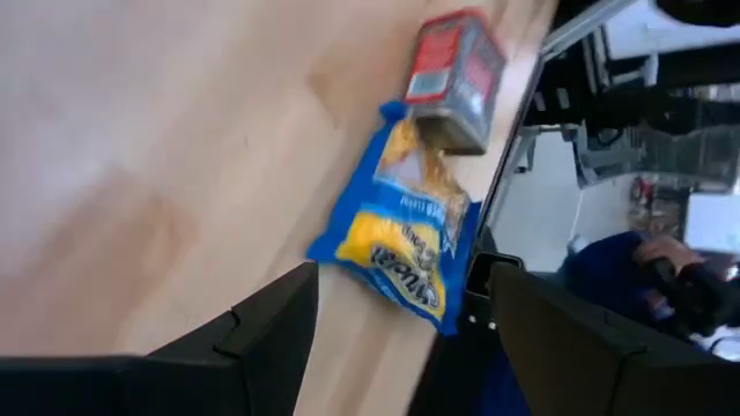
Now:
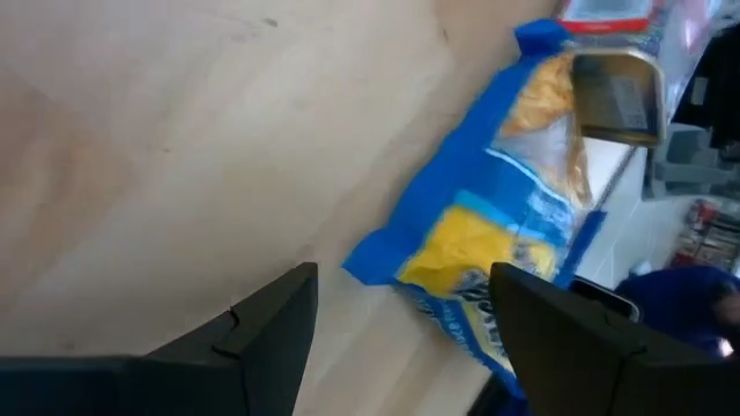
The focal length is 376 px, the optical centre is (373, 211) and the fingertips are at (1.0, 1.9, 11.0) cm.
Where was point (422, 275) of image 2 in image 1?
[350, 252]
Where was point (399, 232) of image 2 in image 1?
[334, 233]
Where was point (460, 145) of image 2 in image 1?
[359, 178]
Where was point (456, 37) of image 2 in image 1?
[342, 123]
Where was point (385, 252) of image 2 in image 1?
[328, 244]
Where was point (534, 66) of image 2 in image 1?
[391, 127]
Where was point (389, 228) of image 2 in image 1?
[327, 232]
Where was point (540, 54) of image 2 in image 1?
[394, 120]
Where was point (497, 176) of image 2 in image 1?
[381, 191]
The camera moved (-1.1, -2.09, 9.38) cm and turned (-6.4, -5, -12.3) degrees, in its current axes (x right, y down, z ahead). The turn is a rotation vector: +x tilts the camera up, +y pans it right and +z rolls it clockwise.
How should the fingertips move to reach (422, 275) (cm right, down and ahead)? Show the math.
Same point in image 1: (350, 252)
Lens distortion: small
Without the rotation = (350, 252) rotated by (6.4, 5, 12.3) degrees = (379, 208)
Parallax in y = 208 - 275 = -67 px
Pixels from centre = 208 - 211 = -3 px
Depth = (focal length × move down - pixels from centre × move ahead) / parallax = (376 × (-2.09) - (-3) × 9.38) / (-67) = (-785.84 - (-28.14)) / (-67) = -757.7 / (-67) = 11.3 cm
Right of the camera = (x - centre x) × depth / focal length = (422 - 373) × 11.3 / 376 = 1.5 cm
Down from the camera = (y - centre y) × depth / focal length = (275 - 211) × 11.3 / 376 = 1.9 cm
From the fingertips = (right, down, depth) - fingertips = (1.5, 1.9, 11.3) - (1.0, 1.9, 11.0) = (0.5, 0.0, 0.3) cm
Between the fingers? yes
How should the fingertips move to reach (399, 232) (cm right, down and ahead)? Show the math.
Same point in image 1: (334, 233)
Lens distortion: small
Without the rotation = (334, 233) rotated by (6.4, 5, 12.3) degrees = (367, 186)
Parallax in y = 186 - 232 = -46 px
Pixels from centre = 186 - 211 = -25 px
Depth = (focal length × move down - pixels from centre × move ahead) / parallax = (376 × (-2.09) - (-25) × 9.38) / (-46) = (-785.84 - (-234.5)) / (-46) = -551.34 / (-46) = 12.0 cm
Right of the camera = (x - centre x) × depth / focal length = (399 - 373) × 12.0 / 376 = 0.8 cm
Down from the camera = (y - centre y) × depth / focal length = (232 - 211) × 12.0 / 376 = 0.7 cm
From the fingertips = (right, down, depth) - fingertips = (0.8, 0.7, 12.0) - (1.0, 1.9, 11.0) = (-0.2, -1.2, 1.0) cm
Between the fingers? maybe
